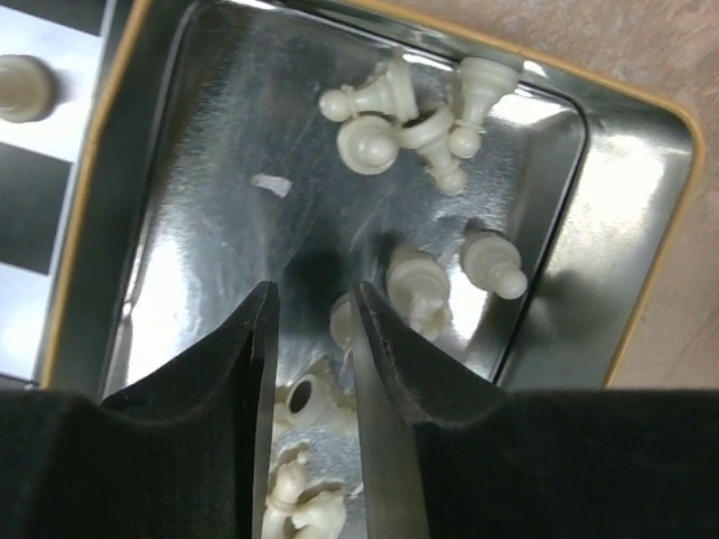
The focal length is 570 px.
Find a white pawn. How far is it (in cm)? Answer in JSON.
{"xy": [8, 89], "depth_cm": 12.6}
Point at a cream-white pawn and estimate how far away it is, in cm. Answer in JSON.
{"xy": [487, 253], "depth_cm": 15.9}
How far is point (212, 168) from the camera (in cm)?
15.6
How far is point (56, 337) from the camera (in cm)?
11.6
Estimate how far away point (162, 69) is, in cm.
14.2
